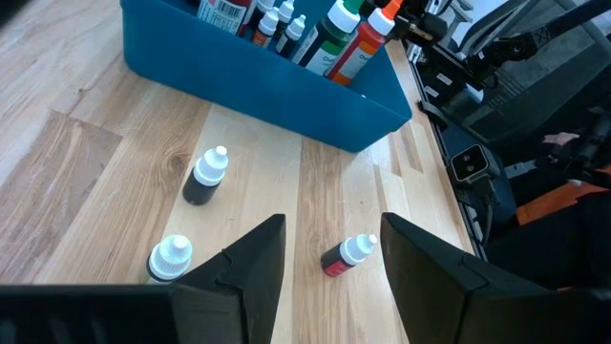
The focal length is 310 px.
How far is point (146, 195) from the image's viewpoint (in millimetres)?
189

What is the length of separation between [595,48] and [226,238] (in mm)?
2128

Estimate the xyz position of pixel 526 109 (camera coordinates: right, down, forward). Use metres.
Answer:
(1.269, -0.381, 1.774)

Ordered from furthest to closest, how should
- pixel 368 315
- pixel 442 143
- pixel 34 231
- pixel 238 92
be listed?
pixel 442 143, pixel 238 92, pixel 368 315, pixel 34 231

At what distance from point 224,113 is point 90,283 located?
16.1cm

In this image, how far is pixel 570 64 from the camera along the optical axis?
161.4cm

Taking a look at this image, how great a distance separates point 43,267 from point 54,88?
117 millimetres

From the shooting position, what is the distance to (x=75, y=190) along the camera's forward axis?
16.8cm

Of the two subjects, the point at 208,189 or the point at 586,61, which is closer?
the point at 208,189

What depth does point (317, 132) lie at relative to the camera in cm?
30.0

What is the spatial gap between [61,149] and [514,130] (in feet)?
7.144

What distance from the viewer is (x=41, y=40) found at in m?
0.208

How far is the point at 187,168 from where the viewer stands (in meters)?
0.215

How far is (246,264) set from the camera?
2.70 inches

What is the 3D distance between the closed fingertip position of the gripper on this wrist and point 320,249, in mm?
136

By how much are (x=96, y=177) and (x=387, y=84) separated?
28.7 cm

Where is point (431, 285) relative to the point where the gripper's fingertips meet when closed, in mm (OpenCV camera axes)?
(18, 6, -39)

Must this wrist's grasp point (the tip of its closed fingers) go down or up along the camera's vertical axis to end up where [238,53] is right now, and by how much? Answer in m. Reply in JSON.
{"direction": "up", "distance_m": 0.106}

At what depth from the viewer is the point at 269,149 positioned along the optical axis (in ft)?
0.889

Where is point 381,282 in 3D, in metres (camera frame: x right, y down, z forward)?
(0.061, 0.089, 0.256)

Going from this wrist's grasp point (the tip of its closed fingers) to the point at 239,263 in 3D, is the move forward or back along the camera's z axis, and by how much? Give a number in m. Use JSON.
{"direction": "back", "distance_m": 0.040}

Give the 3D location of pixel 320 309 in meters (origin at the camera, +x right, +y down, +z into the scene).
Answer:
(0.009, 0.092, 0.211)

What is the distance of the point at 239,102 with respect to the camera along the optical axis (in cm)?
26.3

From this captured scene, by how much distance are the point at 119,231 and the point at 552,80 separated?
2.152 m

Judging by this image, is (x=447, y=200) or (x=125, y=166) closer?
(x=125, y=166)

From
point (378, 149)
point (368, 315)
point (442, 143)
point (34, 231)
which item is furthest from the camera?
point (442, 143)
